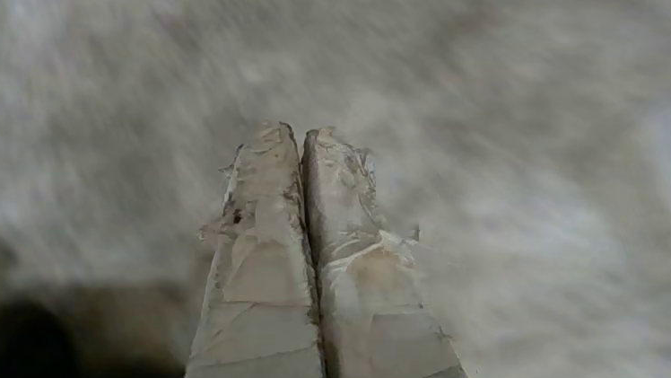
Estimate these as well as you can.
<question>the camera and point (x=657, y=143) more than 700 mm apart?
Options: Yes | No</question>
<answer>No</answer>
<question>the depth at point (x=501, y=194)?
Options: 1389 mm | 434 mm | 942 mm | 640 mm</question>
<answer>434 mm</answer>
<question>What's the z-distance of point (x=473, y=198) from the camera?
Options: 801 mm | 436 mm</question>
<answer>436 mm</answer>
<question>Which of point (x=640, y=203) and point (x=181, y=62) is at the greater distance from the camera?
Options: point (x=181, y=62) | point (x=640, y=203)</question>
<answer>point (x=640, y=203)</answer>
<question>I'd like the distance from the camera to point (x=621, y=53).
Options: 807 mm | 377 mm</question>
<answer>377 mm</answer>
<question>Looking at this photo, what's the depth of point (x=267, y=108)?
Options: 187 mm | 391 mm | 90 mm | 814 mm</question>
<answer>391 mm</answer>
